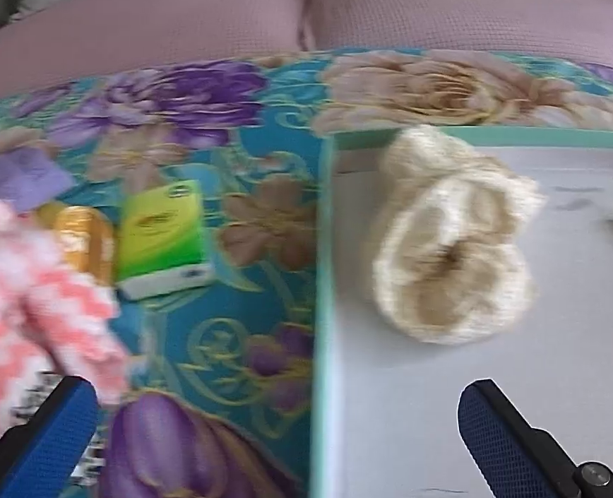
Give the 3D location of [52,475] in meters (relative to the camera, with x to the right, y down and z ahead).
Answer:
(-0.054, 0.049, 0.073)

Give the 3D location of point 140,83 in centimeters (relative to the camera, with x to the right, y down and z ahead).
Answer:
(-15.7, -16.0, 37.4)

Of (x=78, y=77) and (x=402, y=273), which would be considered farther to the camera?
(x=78, y=77)

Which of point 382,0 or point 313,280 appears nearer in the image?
point 313,280

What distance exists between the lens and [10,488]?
5.7 centimetres

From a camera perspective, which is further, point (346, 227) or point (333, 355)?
point (346, 227)

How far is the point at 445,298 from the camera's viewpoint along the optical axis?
0.180 meters

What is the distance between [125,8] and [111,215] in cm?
47.1

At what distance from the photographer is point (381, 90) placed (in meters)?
0.327

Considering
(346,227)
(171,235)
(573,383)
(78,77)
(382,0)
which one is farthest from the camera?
(382,0)

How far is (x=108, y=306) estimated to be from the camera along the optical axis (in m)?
0.175

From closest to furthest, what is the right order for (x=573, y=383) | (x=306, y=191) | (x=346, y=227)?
1. (x=573, y=383)
2. (x=346, y=227)
3. (x=306, y=191)

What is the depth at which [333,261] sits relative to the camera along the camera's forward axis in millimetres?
220

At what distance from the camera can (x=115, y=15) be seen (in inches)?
20.98

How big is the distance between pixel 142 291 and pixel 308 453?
0.115 metres

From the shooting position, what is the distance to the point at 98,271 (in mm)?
205

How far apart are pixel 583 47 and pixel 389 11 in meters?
0.245

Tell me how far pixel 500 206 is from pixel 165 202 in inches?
6.81

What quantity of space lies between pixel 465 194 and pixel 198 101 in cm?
24.5

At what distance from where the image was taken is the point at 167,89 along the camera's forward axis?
0.359m

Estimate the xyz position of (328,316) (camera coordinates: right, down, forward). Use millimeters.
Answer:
(9, 27, 173)

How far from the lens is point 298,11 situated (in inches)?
22.10

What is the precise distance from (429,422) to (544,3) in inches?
23.19
